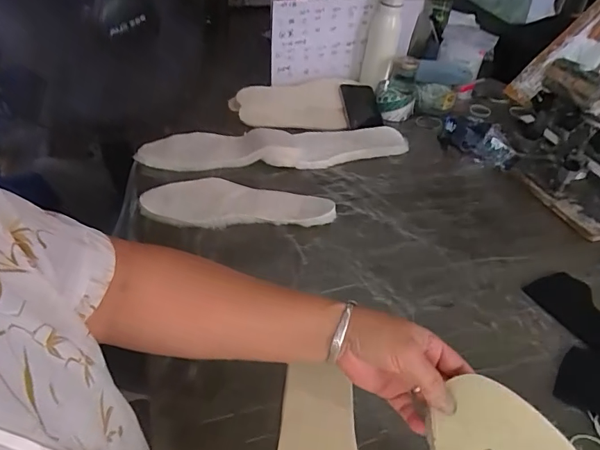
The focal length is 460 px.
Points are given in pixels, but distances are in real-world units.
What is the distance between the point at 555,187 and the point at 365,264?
0.392m

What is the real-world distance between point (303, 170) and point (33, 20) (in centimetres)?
48.6

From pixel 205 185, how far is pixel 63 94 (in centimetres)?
32.7

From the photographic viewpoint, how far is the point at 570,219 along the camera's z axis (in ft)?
2.477

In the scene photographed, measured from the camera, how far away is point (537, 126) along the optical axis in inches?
31.62

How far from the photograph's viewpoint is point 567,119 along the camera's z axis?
751mm

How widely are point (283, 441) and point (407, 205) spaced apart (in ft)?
1.500

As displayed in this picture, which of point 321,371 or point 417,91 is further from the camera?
point 417,91

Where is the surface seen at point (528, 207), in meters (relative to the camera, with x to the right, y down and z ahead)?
(0.399, -0.030, 0.793)

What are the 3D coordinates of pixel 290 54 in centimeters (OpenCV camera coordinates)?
(-2.0, -37.2, 99.4)

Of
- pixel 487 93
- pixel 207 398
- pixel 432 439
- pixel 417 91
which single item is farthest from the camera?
pixel 487 93

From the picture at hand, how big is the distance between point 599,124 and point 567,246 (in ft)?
0.683

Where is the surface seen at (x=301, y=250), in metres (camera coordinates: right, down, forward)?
(0.002, 0.037, 0.657)

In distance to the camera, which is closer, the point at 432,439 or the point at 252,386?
the point at 432,439

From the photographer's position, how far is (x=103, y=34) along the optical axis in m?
0.699

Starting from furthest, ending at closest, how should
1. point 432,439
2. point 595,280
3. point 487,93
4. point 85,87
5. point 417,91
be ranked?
point 487,93
point 417,91
point 85,87
point 595,280
point 432,439

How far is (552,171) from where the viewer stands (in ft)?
2.676

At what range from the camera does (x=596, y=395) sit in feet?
1.622

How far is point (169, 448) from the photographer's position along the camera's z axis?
426mm

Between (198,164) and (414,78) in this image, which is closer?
(198,164)

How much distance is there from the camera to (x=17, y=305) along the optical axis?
10.04 inches

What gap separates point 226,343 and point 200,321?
0.102ft

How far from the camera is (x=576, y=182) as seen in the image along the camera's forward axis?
0.789m
